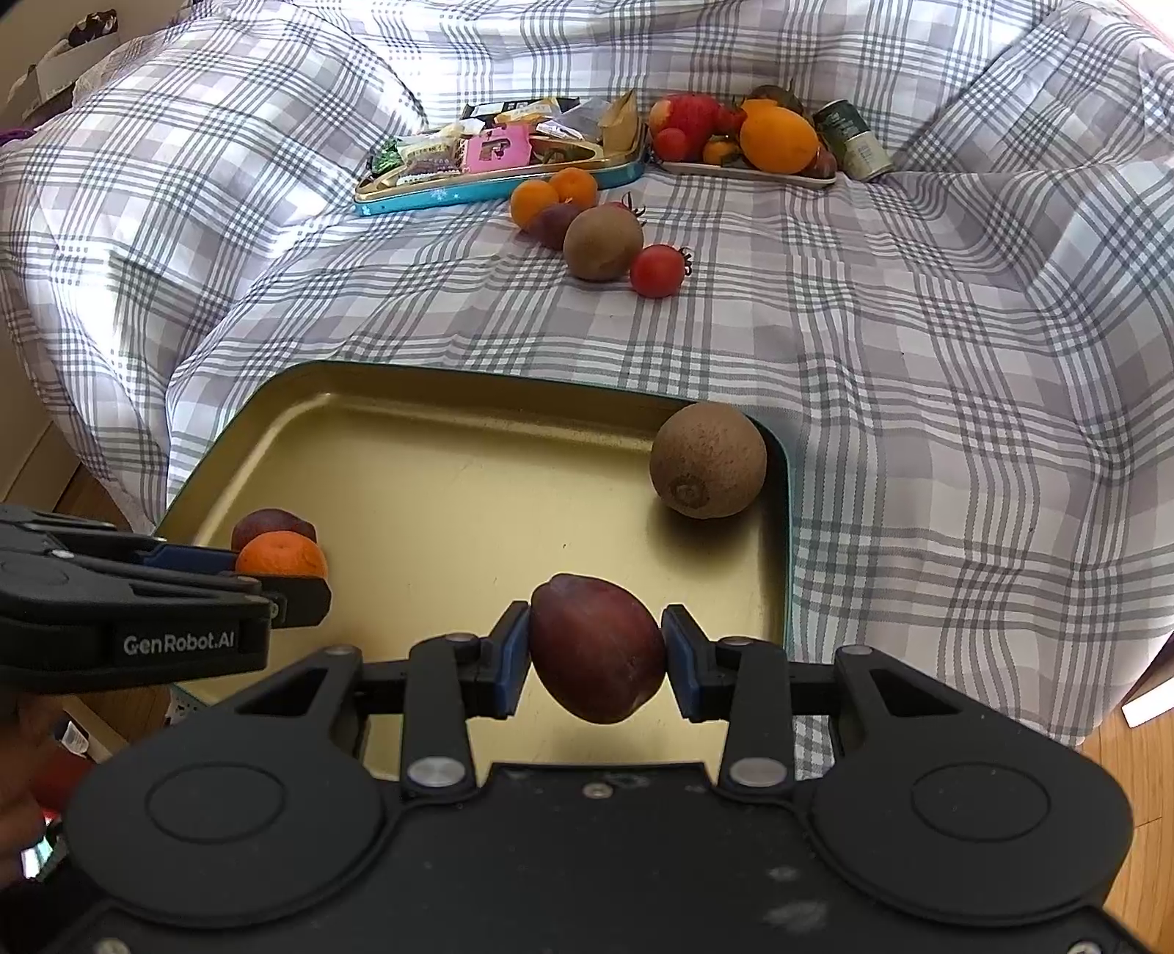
[INFO] object width the brown kiwi at [708, 458]: 2.1 in
[INFO] depth reading for the tray at [456, 470]: 11.2 in
[INFO] viewer distance to the brown kiwi at [708, 458]: 9.2 in
[INFO] the can at [855, 139] distance from lens: 17.7 in
